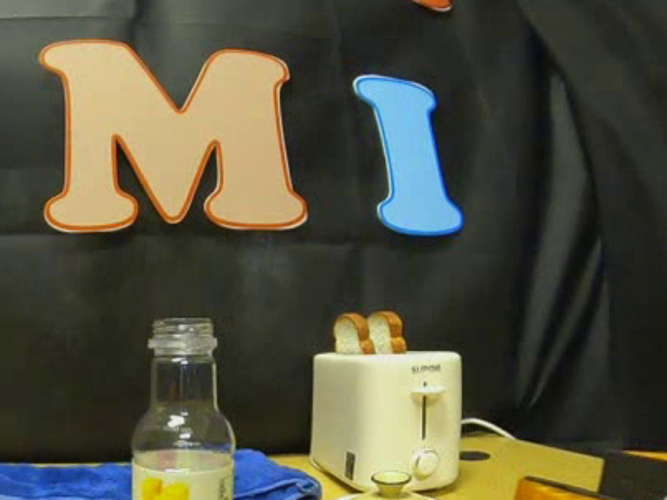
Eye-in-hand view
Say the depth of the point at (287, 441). 67.9 cm
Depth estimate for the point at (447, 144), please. 88.4 cm
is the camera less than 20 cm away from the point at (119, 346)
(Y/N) N
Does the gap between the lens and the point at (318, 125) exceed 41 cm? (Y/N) Y
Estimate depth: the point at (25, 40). 60.8 cm
